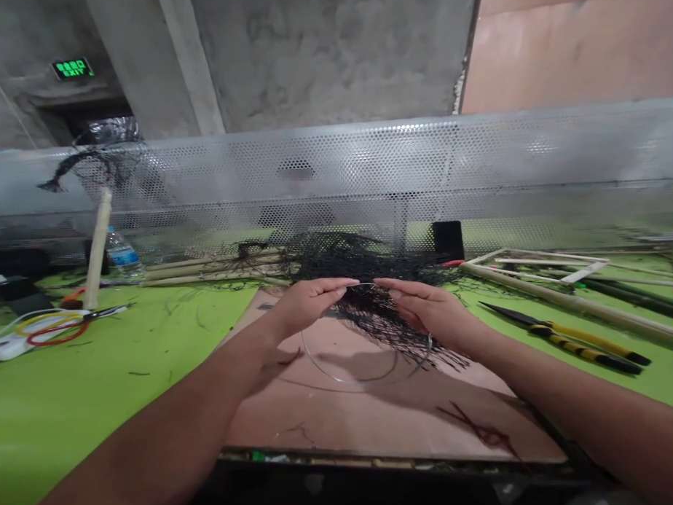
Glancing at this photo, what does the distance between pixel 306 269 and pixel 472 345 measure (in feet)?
1.458

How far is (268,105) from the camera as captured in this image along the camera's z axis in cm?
194.5

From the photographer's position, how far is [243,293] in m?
0.576

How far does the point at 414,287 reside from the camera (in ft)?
1.050

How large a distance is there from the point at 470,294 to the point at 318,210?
126.9 cm

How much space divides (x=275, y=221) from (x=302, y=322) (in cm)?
140.1

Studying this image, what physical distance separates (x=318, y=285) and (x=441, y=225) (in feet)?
1.816

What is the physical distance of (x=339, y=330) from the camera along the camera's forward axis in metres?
0.431

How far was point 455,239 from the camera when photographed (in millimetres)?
722

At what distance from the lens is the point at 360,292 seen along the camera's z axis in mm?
560

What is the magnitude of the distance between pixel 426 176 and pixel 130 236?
82.33 inches

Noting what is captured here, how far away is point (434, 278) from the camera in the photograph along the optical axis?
58.4 cm

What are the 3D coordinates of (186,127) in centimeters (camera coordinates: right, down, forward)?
(-119.2, -131.1, 172.8)

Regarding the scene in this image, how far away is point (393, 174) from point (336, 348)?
1.839 m

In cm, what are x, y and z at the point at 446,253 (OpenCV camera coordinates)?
(32.9, 0.5, 71.8)

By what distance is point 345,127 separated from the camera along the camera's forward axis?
204.3 centimetres

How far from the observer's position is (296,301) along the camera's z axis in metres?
0.292

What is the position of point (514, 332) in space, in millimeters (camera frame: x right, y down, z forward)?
(312, 187, 428)
